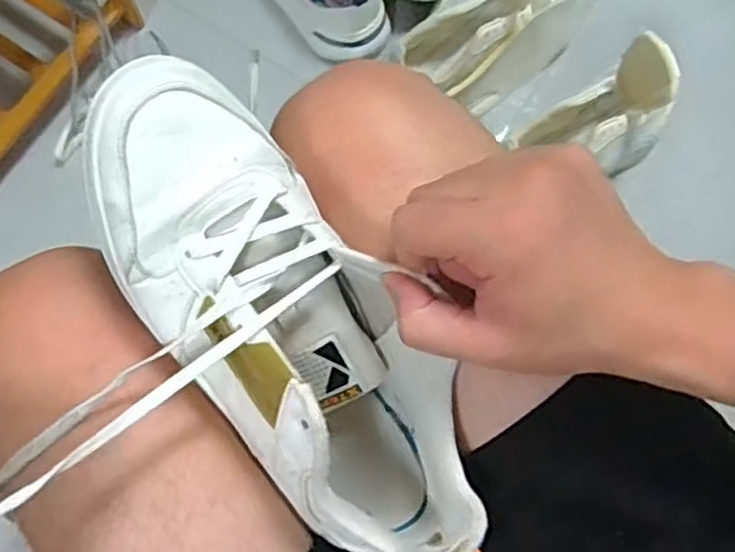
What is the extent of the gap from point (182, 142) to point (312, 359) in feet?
0.411

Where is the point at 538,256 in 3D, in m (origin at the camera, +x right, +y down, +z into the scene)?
(0.068, -0.008, 0.304)

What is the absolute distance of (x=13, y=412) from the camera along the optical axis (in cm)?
36.9

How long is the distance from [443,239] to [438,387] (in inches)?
3.90

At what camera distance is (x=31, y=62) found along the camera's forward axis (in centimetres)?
84.5

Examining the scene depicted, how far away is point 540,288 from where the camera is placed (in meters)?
0.309

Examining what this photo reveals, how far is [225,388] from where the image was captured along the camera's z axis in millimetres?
360

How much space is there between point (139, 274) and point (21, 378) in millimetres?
87

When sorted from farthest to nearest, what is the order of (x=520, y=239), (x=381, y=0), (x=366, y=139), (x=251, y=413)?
(x=381, y=0)
(x=366, y=139)
(x=251, y=413)
(x=520, y=239)

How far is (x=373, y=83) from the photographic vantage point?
0.408m

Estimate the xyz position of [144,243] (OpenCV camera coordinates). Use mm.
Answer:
(-106, -16, 343)

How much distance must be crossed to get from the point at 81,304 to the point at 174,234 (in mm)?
82

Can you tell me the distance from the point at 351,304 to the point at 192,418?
102 millimetres

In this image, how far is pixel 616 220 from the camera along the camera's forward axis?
33.5 centimetres

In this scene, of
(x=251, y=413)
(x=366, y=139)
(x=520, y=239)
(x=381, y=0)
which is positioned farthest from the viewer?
(x=381, y=0)

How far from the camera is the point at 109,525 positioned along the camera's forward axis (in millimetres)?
358

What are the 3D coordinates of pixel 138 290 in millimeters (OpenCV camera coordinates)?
(-113, 7, 355)

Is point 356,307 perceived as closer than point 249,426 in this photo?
No

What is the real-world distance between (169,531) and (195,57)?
0.670m

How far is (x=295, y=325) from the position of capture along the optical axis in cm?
37.1

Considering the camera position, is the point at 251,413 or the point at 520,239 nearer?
the point at 520,239

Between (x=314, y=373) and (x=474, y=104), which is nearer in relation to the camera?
(x=314, y=373)

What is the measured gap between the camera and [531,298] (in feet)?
1.018
